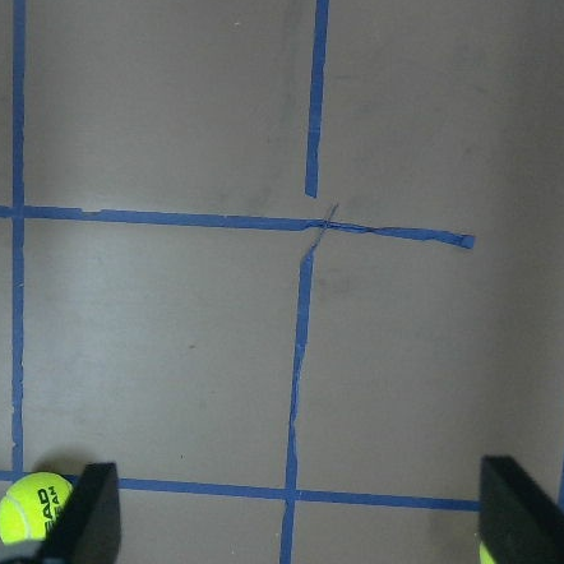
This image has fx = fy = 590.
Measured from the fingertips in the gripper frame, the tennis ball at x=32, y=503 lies 7 inches left, 7 inches down and 12 inches forward.
